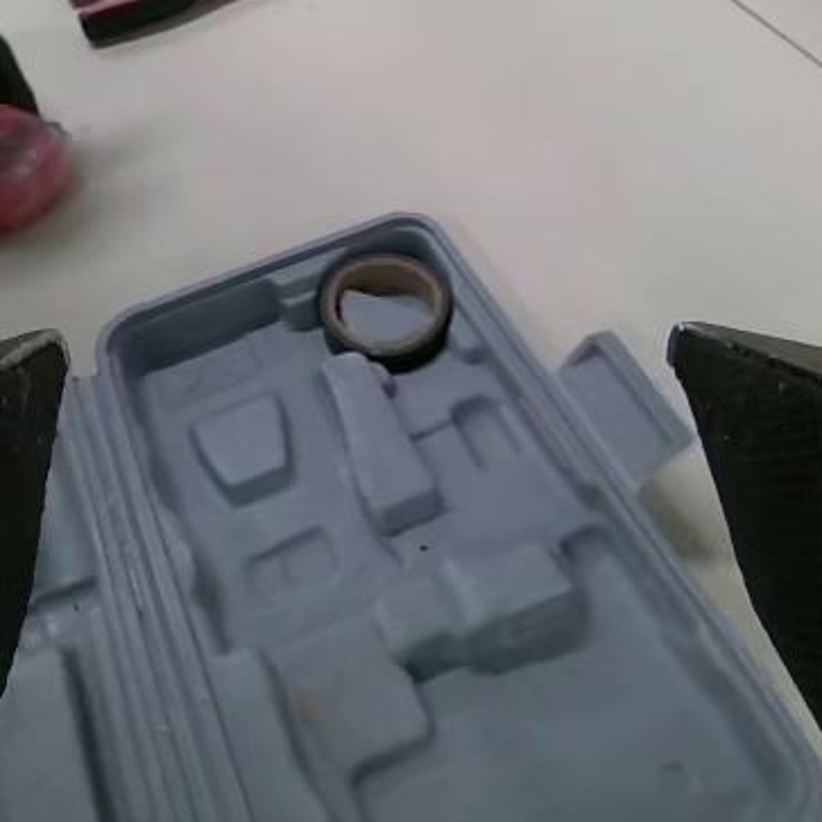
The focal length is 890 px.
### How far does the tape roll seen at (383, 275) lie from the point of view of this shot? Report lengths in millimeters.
Roughly 299 millimeters

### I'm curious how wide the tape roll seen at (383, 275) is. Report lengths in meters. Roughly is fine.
Roughly 0.04 meters

